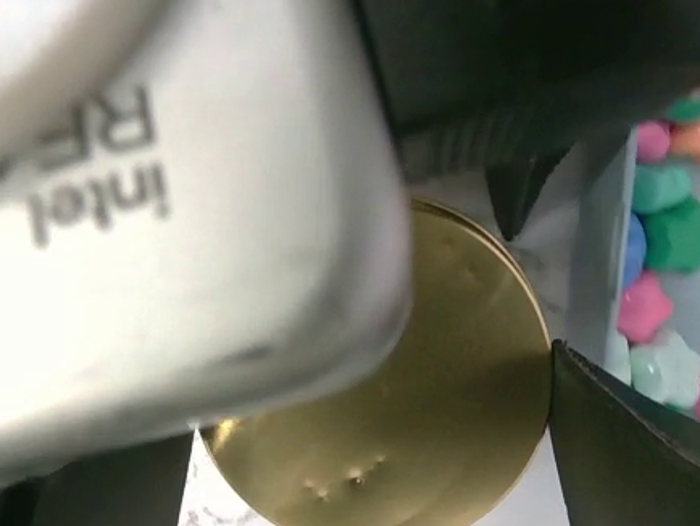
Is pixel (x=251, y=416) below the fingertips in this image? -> Yes.
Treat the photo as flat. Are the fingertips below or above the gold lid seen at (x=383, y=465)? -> In the photo, the fingertips are above the gold lid seen at (x=383, y=465).
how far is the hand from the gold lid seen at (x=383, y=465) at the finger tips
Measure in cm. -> I'd put it at 2.8 cm.
